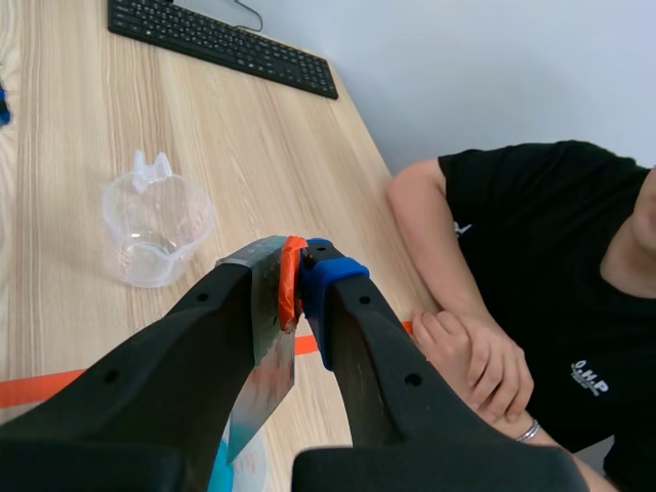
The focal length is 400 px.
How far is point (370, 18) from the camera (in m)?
0.818
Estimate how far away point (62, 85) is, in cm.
48.7
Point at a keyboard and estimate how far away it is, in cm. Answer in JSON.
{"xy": [158, 23], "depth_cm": 63.6}
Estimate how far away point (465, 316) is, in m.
0.524
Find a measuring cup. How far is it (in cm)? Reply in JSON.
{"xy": [158, 217], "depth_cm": 44.0}
